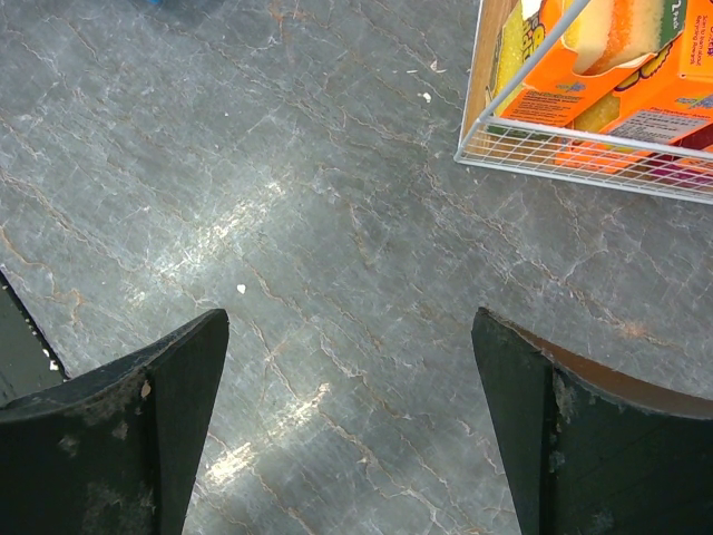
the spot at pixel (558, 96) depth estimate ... 9.5 in
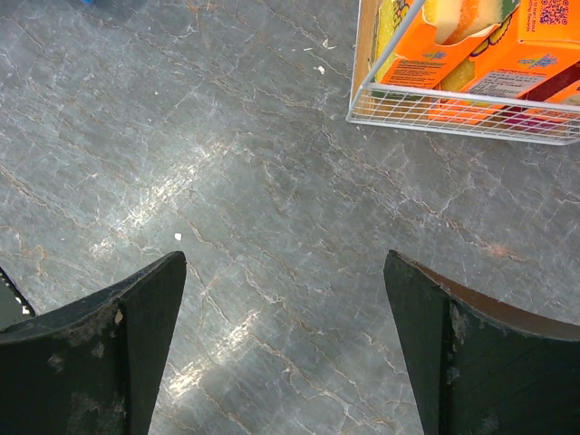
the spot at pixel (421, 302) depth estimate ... 4.4 in
